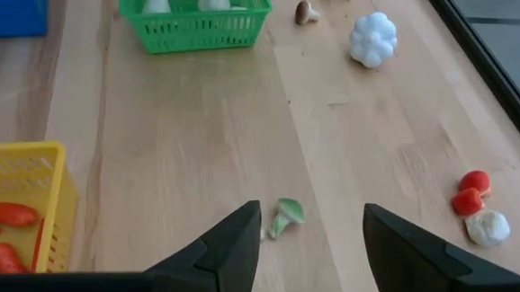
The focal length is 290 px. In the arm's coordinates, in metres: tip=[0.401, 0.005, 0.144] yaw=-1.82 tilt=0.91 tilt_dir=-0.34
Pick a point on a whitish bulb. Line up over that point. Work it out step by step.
Whitish bulb: pixel (487, 224)
Spot straight below the gripper: (276, 280)
Error right in the picture ≈ 0.198 m
Error up in the picture ≈ 0.052 m
Picture right, in the arm's axes = (cos(yaw), sin(yaw)) = (cos(-1.82), sin(-1.82)) = (-0.247, -0.969)
Picture up, in the arm's axes = (-sin(yaw), cos(yaw)) = (0.969, -0.247)
Move = error right · picture right + error up · picture up = 0.198 · (-0.247, -0.969) + 0.052 · (0.969, -0.247) = (0.001, -0.205) m
Goal = tip + move = (0.401, 0.005) + (0.001, -0.205) = (0.402, -0.200) m
Length of the move = √(0.001² + (-0.205)²) = 0.205 m
Already lined up (within 0.02 m)? 0.205 ≥ 0.02, so no
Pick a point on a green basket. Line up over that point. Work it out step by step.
Green basket: pixel (189, 30)
Spot straight below the gripper: (276, 280)
Error right in the picture ≈ -0.104 m
Error up in the picture ≈ 0.240 m
Picture right, in the arm's axes = (cos(yaw), sin(yaw)) = (cos(-1.82), sin(-1.82)) = (-0.247, -0.969)
Picture up, in the arm's axes = (-sin(yaw), cos(yaw)) = (0.969, -0.247)
Move = error right · picture right + error up · picture up = -0.104 · (-0.247, -0.969) + 0.240 · (0.969, -0.247) = (0.258, 0.041) m
Goal = tip + move = (0.401, 0.005) + (0.258, 0.041) = (0.659, 0.046) m
Length of the move = √(0.258² + 0.041²) = 0.261 m
Already lined up (within 0.02 m)? 0.261 ≥ 0.02, so no
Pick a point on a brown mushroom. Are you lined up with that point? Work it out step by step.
Brown mushroom: pixel (307, 14)
Spot straight below the gripper: (276, 280)
Error right in the picture ≈ 0.031 m
Error up in the picture ≈ 0.334 m
Picture right, in the arm's axes = (cos(yaw), sin(yaw)) = (cos(-1.82), sin(-1.82)) = (-0.247, -0.969)
Picture up, in the arm's axes = (-sin(yaw), cos(yaw)) = (0.969, -0.247)
Move = error right · picture right + error up · picture up = 0.031 · (-0.247, -0.969) + 0.334 · (0.969, -0.247) = (0.316, -0.113) m
Goal = tip + move = (0.401, 0.005) + (0.316, -0.113) = (0.717, -0.108) m
Length of the move = √(0.316² + (-0.113)²) = 0.336 m
Lined up (within 0.02 m)? 0.336 ≥ 0.02, so no
